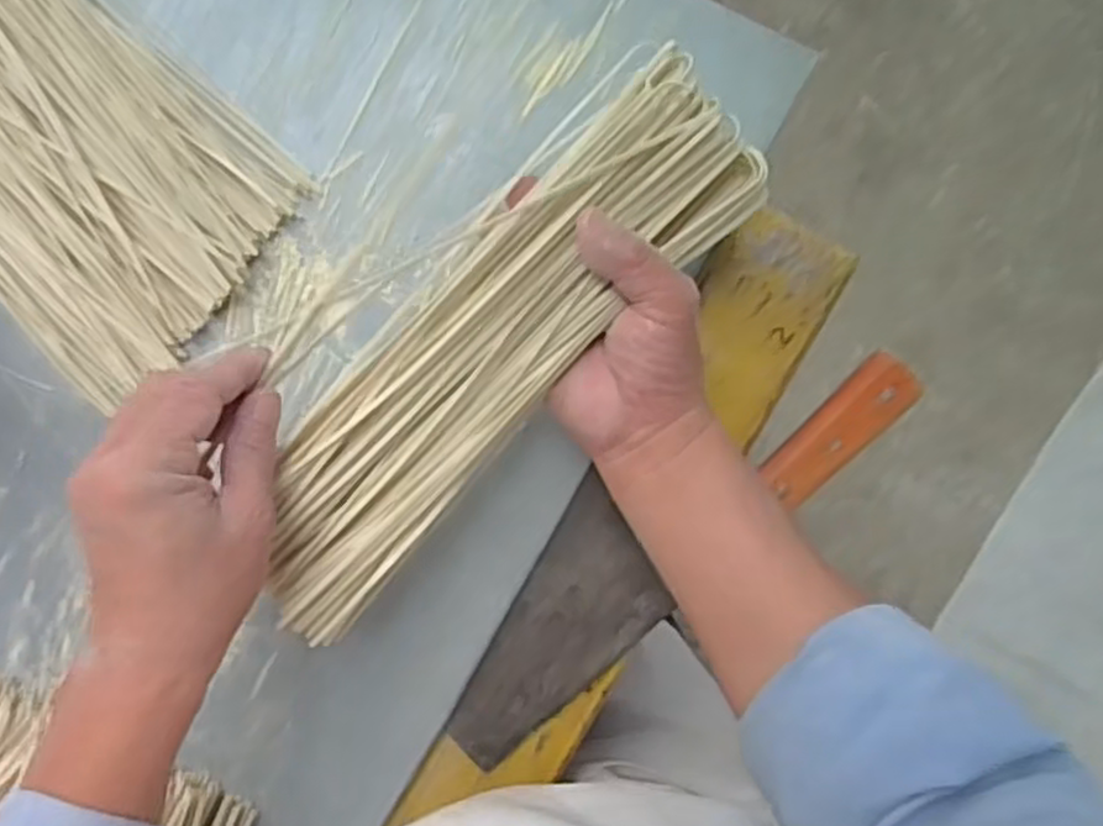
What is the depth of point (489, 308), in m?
0.361
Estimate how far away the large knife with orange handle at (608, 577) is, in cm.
46.9
